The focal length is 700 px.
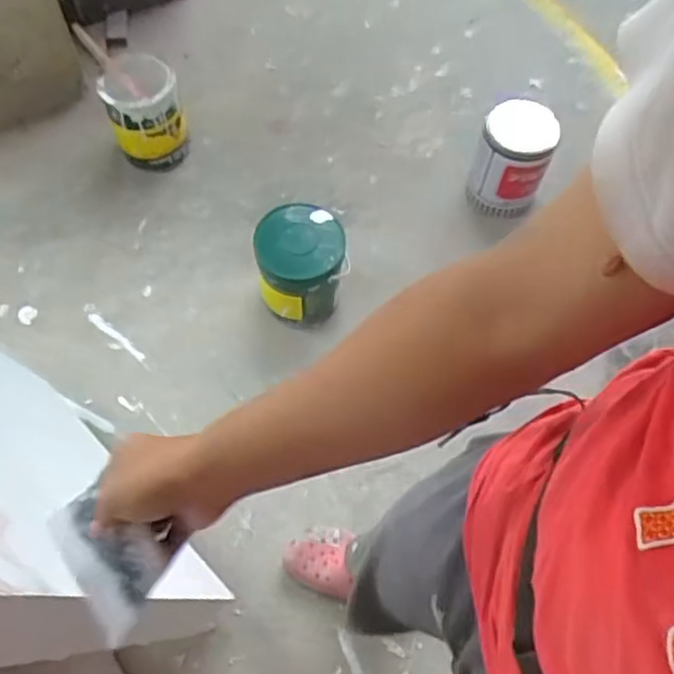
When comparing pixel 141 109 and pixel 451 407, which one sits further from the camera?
pixel 141 109

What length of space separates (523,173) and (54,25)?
3.918ft

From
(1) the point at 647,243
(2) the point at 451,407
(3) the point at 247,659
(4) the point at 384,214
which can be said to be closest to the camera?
(1) the point at 647,243

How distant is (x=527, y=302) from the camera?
35.8 centimetres

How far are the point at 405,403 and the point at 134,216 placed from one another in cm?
136.9

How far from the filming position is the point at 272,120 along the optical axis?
1801 millimetres

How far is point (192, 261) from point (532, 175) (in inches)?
31.01

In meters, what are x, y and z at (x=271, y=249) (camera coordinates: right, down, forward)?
(-0.126, -0.170, 1.364)

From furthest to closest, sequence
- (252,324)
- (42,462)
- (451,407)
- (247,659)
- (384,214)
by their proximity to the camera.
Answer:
1. (384,214)
2. (252,324)
3. (42,462)
4. (247,659)
5. (451,407)

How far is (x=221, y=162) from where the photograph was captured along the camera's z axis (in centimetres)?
183.3

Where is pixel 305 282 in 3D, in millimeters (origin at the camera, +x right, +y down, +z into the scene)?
(-61, -106, 1355)

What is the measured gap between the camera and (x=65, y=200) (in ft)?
5.661

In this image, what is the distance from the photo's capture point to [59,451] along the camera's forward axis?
4.480ft

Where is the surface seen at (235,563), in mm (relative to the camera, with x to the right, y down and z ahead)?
(-174, 389, 1207)

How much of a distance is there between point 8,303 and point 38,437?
379mm

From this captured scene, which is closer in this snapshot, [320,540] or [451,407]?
[451,407]

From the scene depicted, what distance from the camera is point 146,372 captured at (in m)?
1.488

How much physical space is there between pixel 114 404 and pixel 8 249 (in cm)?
49.3

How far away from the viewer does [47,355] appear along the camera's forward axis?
4.952ft

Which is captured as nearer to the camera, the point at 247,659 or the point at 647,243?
the point at 647,243

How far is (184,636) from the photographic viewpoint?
3.855 feet

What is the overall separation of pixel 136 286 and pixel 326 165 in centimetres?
54.7

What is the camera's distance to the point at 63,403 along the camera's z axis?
55.46 inches
